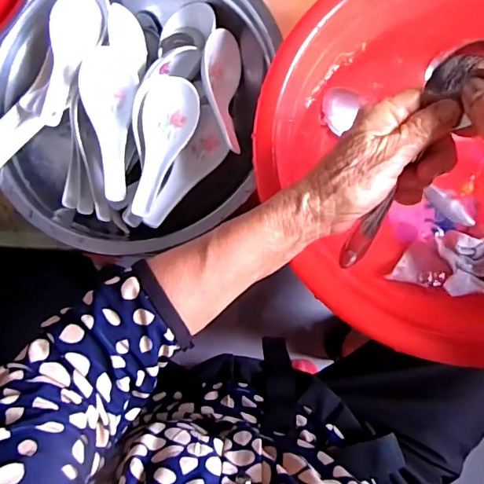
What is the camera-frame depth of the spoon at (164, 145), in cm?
39.6
